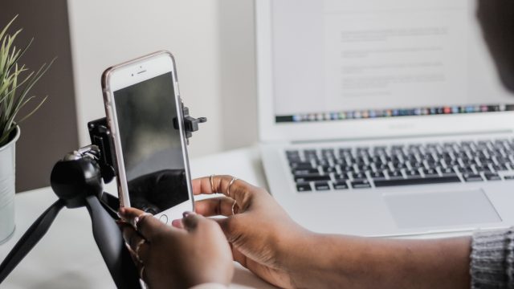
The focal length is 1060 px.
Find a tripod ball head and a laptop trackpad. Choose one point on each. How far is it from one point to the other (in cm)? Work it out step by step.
Tripod ball head: at (76, 180), depth ~ 80.4 cm
Laptop trackpad: at (441, 209), depth ~ 96.1 cm
Difference in the image plane ~ 30.6 cm
Depth difference = 96.1 - 80.4 = 15.7 cm
Straight-line distance = sqrt(difference in the image plane**2 + depth difference**2) = sqrt(30.6**2 + 15.7**2) = 34.4 cm
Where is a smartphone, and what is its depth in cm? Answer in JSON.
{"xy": [148, 135], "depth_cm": 88.3}
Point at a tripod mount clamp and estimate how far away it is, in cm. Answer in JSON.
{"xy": [108, 144], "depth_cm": 84.5}
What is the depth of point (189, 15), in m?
1.120
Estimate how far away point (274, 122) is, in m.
1.079
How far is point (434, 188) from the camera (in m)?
0.995
